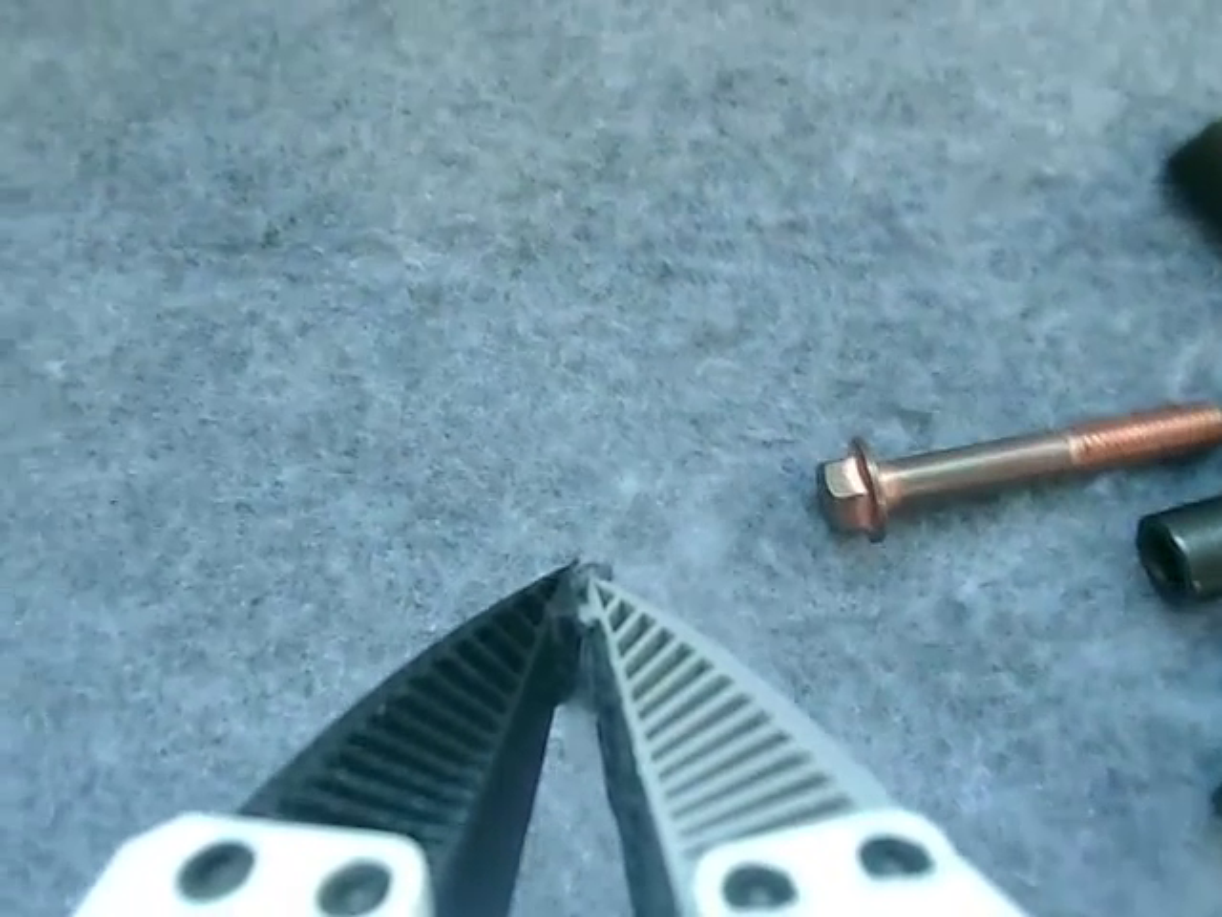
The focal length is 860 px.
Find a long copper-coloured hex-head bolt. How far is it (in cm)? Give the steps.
Pixel: (1011, 453)
Edge pixels: (820, 495), (1199, 451)
Span in pixels = sqrt((1199 - 820)^2 + (495 - 451)^2) = 382 px
Real span ≈ 7.3 cm
Depth = focal length * real span / span in pixels = 860 * 7.3 / 382 = 16.4 cm
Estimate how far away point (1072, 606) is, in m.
0.167
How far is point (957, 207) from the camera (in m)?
0.176
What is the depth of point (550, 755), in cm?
18.0
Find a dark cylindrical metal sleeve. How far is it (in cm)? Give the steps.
Pixel: (1184, 549)
Edge pixels: (1179, 507), (1179, 600)
Span in pixels = 600 - 507 = 93 px
Real span ≈ 1.8 cm
Depth = focal length * real span / span in pixels = 860 * 1.8 / 93 = 16.6 cm
